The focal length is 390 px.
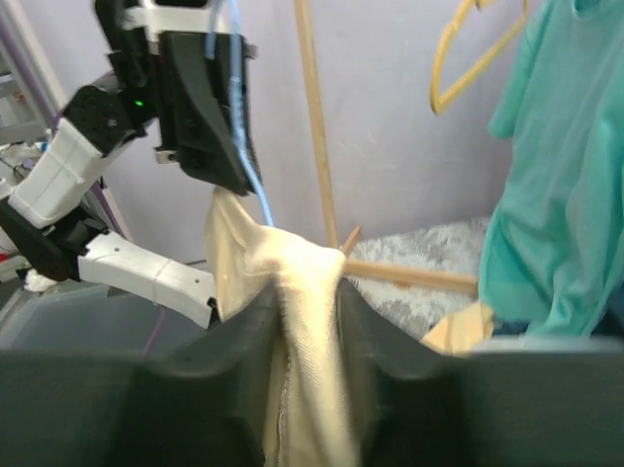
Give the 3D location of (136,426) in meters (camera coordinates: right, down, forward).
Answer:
(-0.017, 0.018, 0.036)

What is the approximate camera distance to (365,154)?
79.1 centimetres

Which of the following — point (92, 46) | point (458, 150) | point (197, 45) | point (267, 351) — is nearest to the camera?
point (267, 351)

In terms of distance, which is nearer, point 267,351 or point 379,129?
point 267,351

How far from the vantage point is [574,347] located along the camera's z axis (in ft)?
1.388

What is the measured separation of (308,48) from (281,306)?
1.647 ft

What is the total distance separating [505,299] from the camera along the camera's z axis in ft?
1.963

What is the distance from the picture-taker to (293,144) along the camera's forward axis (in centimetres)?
76.5

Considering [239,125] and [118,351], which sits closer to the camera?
[239,125]

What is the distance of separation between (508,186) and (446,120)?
0.697 feet

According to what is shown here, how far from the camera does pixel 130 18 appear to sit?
31.4cm

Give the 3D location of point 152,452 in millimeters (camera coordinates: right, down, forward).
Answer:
(-17, 23, 40)

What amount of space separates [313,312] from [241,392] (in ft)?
0.195

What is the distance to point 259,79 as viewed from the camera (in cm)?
69.9

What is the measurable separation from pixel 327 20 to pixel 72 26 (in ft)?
1.386

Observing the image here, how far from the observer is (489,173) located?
2.754 feet

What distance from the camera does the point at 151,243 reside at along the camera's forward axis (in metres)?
0.845

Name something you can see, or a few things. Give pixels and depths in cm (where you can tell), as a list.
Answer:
- t-shirt [305, 332]: 12.1 cm
- hanger wire [258, 188]
